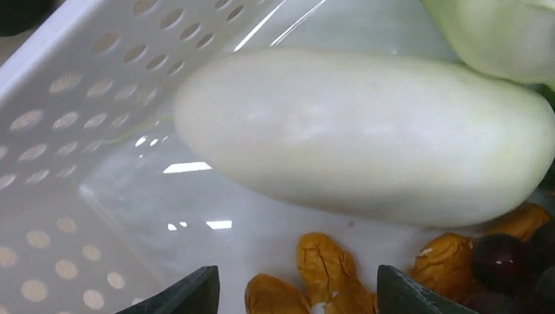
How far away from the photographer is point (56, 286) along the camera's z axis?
13.5cm

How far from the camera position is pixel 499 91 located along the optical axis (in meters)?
0.114

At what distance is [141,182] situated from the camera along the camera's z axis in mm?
178

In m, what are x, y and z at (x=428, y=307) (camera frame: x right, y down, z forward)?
(0.035, 0.035, 0.091)

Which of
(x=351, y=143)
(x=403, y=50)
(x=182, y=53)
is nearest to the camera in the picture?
(x=351, y=143)

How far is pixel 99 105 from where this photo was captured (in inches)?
5.20

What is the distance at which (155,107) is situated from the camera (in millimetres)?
166

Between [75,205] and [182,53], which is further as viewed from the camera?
[75,205]

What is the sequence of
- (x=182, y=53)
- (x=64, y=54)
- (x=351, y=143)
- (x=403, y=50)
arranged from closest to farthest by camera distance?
(x=64, y=54) → (x=351, y=143) → (x=182, y=53) → (x=403, y=50)

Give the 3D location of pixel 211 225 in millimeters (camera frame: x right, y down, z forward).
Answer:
(-28, 30, 175)

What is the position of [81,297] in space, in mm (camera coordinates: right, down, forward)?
(-67, 48, 139)

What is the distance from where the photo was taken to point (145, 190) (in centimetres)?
17.8

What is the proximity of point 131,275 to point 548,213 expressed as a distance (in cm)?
16.0

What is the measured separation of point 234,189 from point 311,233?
0.122ft

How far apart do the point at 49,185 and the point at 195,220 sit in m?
0.056

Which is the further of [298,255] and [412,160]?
[298,255]

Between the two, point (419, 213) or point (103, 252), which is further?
point (103, 252)

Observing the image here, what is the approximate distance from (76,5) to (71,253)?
0.093 meters

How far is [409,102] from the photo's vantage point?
113 mm

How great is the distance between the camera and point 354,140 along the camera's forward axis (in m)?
0.118

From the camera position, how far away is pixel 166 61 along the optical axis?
138 millimetres

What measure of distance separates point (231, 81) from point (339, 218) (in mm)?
75
